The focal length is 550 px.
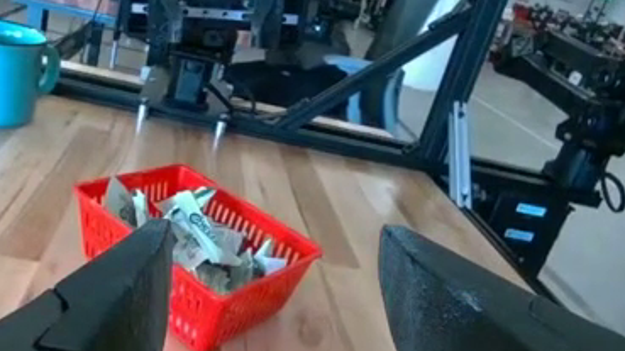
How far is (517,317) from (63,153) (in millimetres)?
531

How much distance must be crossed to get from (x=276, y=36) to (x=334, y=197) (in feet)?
0.623

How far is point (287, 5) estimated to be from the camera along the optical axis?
1.860 ft

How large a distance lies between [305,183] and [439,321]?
0.548 m

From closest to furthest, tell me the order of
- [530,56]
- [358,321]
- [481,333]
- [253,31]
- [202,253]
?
[481,333]
[202,253]
[358,321]
[253,31]
[530,56]

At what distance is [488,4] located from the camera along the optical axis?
0.719 m

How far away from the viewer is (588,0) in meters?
3.536

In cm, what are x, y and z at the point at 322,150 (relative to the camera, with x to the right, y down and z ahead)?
(1.1, -3.6, 76.8)

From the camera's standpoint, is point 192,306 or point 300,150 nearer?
point 192,306

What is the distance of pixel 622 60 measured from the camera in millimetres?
743

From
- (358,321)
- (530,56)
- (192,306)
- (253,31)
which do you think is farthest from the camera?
(530,56)

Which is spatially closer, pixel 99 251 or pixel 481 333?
pixel 481 333

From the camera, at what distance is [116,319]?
69mm

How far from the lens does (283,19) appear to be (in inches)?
22.44

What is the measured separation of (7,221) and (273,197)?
10.54 inches

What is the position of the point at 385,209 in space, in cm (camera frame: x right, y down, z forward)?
(7.9, 3.8, 63.6)

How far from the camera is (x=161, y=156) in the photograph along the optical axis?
589 millimetres

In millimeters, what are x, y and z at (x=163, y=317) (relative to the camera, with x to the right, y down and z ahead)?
(-27, 25, 96)

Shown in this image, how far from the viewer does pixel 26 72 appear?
1.812 feet

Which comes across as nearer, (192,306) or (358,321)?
(192,306)

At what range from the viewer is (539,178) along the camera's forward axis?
2.517ft

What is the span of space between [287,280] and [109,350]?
31.0cm

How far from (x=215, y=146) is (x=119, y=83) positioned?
0.202 meters
